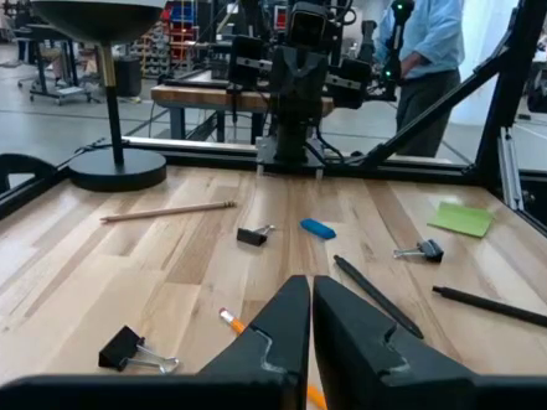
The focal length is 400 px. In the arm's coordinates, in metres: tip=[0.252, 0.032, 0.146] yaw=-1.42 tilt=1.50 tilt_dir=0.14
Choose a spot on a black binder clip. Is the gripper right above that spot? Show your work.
Black binder clip: pixel (124, 346)
Spot straight below the gripper: below the picture
Error right in the picture ≈ -0.124 m
Error up in the picture ≈ 0.154 m
Picture right, in the arm's axes = (cos(yaw), sin(yaw)) = (cos(-1.42), sin(-1.42)) = (0.150, -0.989)
Picture up, in the arm's axes = (-sin(yaw), cos(yaw)) = (0.989, 0.150)
Move = error right × picture right + error up × picture up = -0.124 × (0.150, -0.989) + 0.154 × (0.989, 0.150) = (0.134, 0.146) m
Goal = tip + move = (0.252, 0.032) + (0.134, 0.146) = (0.386, 0.178) m
Distance to move = √(0.134² + 0.146²) = 0.198 m
Lined up (within 0.02 m)? 0.198 ≥ 0.02, so no
